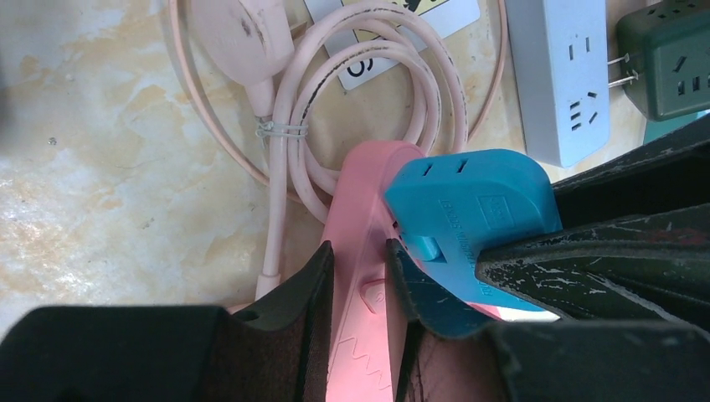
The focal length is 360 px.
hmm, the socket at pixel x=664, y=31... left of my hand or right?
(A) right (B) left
(A) right
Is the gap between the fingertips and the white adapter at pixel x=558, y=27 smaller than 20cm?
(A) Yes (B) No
(A) Yes
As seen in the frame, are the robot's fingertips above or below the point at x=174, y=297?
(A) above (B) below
(A) above
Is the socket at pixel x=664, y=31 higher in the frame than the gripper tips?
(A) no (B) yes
(B) yes
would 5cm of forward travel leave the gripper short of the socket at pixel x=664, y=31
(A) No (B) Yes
(B) Yes
